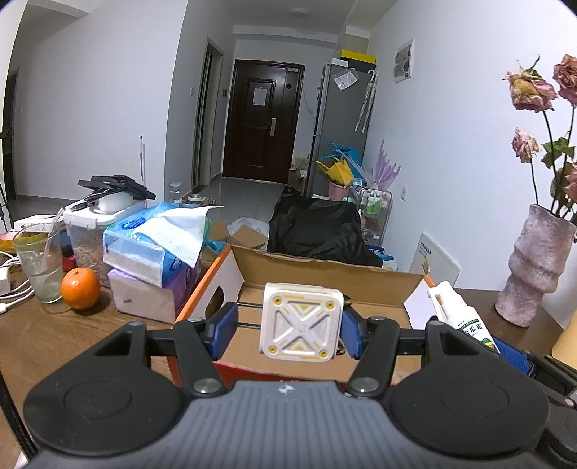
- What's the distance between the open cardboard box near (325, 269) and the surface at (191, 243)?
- approx. 8 in
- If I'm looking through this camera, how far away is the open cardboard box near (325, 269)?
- approx. 16 in
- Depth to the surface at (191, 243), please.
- approx. 13 in
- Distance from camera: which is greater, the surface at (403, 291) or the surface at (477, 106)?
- the surface at (477, 106)
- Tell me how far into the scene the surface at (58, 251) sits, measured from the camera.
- approx. 12 in
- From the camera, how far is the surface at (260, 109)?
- approx. 160 in
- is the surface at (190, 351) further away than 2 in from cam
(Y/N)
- Y
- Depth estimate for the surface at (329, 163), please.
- approx. 102 in
